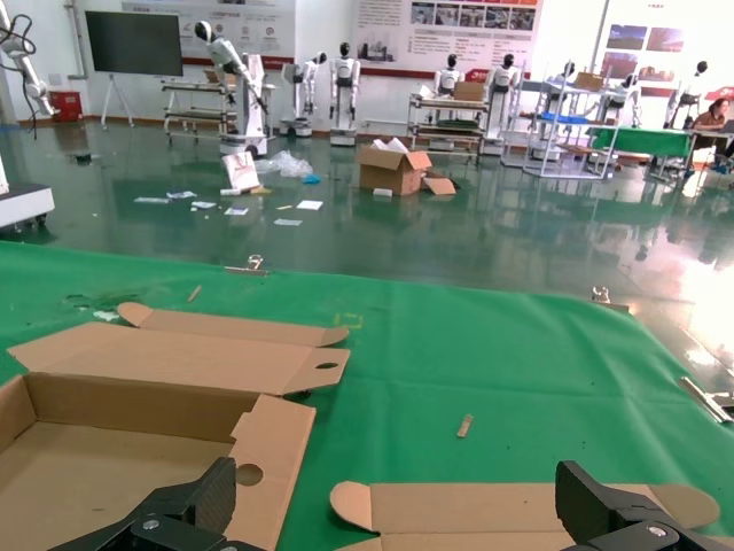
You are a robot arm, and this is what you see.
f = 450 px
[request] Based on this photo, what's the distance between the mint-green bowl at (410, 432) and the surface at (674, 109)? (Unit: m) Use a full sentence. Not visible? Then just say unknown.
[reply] unknown
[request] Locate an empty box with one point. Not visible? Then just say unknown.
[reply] (104, 454)
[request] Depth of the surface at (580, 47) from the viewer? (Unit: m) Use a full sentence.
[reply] The surface at (580, 47) is at a depth of 5.18 m.
